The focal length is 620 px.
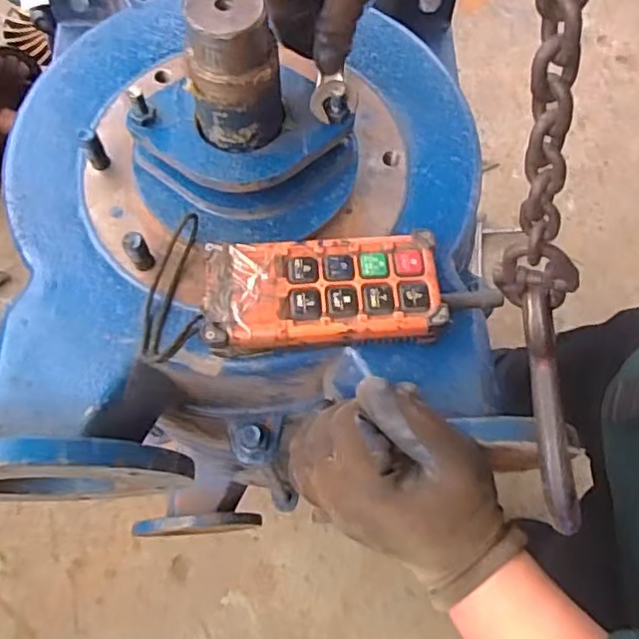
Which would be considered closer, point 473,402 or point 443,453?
point 443,453

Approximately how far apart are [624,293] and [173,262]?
127.7 centimetres

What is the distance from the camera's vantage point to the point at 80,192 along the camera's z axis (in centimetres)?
49.0

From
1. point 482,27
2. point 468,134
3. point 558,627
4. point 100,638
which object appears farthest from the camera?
point 482,27

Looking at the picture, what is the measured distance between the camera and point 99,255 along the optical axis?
0.474 metres

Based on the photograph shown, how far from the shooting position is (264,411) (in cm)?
51.8

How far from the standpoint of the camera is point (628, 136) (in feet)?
5.217

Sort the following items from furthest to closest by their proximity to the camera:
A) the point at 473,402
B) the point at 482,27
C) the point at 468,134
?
the point at 482,27, the point at 468,134, the point at 473,402

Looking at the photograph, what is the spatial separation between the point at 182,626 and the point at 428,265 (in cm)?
109.9

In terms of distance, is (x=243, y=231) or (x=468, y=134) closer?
(x=243, y=231)

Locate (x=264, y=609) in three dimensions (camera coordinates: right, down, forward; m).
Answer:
(-0.100, 0.545, 1.270)

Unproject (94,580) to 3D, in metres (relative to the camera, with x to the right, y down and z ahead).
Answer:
(-0.433, 0.497, 1.301)

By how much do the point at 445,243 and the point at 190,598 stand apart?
104.0 cm

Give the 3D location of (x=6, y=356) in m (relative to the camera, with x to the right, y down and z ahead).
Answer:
(-0.213, 0.023, 0.445)

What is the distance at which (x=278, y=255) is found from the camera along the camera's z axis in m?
0.426

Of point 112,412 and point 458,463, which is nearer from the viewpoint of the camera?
point 458,463

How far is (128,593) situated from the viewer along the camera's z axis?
130.5cm

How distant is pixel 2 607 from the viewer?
1307 millimetres

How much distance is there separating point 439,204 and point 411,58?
15.6cm

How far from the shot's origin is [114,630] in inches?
50.06

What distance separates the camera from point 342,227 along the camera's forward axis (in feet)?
1.563

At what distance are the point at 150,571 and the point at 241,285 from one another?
1.093 metres

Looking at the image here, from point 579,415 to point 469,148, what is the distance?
403mm
